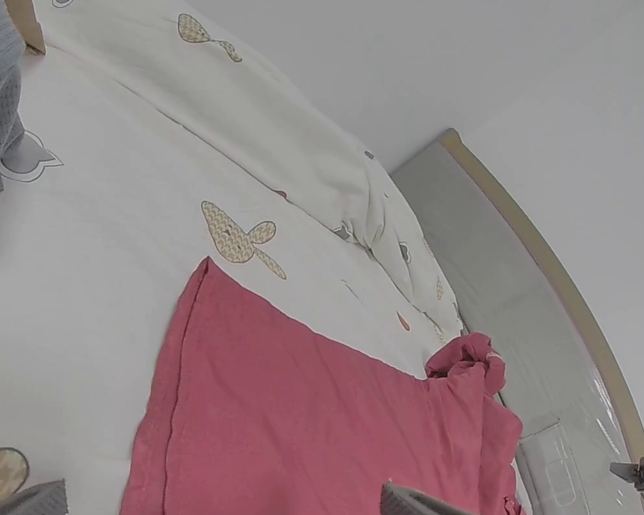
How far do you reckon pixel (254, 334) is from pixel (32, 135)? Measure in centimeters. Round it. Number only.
17

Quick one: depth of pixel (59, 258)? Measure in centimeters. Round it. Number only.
11

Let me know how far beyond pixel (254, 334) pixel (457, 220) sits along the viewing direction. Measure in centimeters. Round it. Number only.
108

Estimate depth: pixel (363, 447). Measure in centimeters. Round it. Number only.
18

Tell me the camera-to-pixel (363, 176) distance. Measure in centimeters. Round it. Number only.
50

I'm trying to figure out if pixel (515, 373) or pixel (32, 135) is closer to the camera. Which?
pixel (32, 135)

